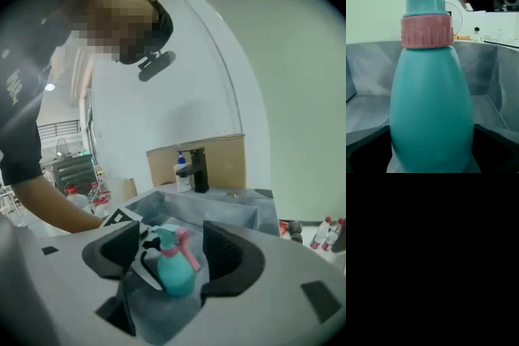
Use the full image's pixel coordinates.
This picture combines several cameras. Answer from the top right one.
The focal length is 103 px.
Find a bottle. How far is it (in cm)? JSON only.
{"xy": [432, 113], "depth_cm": 5.6}
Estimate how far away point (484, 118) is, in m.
0.19
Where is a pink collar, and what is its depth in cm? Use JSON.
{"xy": [426, 32], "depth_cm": 5.3}
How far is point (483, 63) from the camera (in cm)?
21.9
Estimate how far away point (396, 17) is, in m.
1.04
